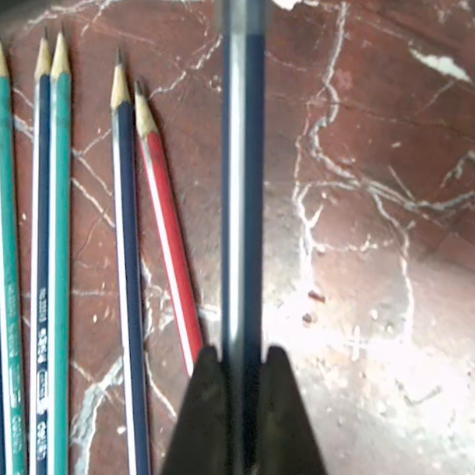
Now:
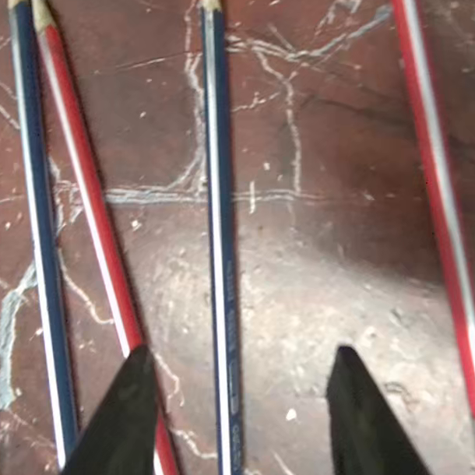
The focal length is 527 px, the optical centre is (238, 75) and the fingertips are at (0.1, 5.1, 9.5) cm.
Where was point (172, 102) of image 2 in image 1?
[275, 228]
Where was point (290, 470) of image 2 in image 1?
out of view
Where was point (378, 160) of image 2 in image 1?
out of view
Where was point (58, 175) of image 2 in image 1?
[149, 279]
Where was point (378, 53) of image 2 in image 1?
out of view
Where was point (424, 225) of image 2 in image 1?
out of view
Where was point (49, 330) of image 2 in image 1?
[132, 431]
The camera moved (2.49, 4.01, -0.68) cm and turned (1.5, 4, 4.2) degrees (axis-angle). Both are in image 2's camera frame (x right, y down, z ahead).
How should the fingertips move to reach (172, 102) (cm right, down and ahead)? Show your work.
Match in image 1: (275, 228)
Lens distortion: small
Corrected for the turn = (275, 228) rotated by (-1.5, -4, -4.2) degrees = (250, 241)
Disparity in y = 241 − 102 = 139 px
Pixels from centre = 241 − 75 = 166 px
Depth = (focal length × move down − pixels from centre × move ahead) ÷ disparity = (527 × 4.01 − 166 × (-0.68)) ÷ 139 = (2113.27 − (-112.88)) ÷ 139 = 2226.15 ÷ 139 = 16.0 cm
Right of the camera = (x − centre x) × depth ÷ focal length = (172 − 238) × 16.0 ÷ 527 = -2.0 cm
Down from the camera = (y − centre y) × depth ÷ focal length = (102 − 75) × 16.0 ÷ 527 = 0.8 cm
From the fingertips = (right, down, depth) − fingertips = (-2.0, 0.8, 16.0) − (0.1, 5.1, 9.5) = (-2.1, -4.3, 6.5) cm
Between the fingers? no
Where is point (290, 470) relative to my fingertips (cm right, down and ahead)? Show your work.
Match in image 1: out of view, so can't triangulate
Depth by eye ≈ 15.7 cm
Right of the camera ≈ 1.5 cm
Down from the camera ≈ 11.0 cm
From the fingertips = (right, down, depth) − fingertips = (1.5, 11.0, 15.7) − (0.1, 5.1, 9.5) = (1.4, 5.9, 6.2) cm
Between the fingers? no
